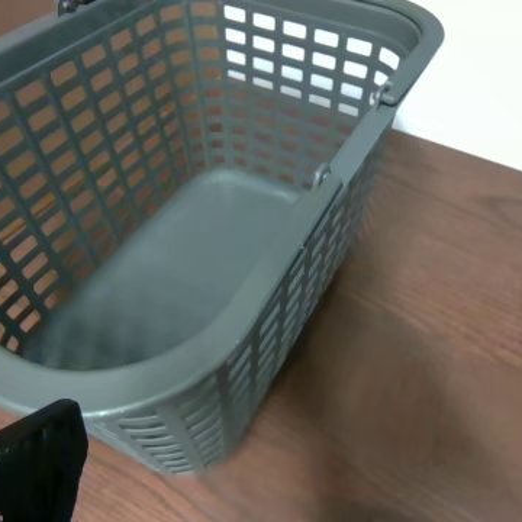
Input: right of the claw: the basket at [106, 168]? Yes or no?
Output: No
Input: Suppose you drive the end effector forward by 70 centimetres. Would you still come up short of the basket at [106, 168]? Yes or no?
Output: No
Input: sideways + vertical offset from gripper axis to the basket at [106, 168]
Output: 20.5 centimetres left and 5.2 centimetres down
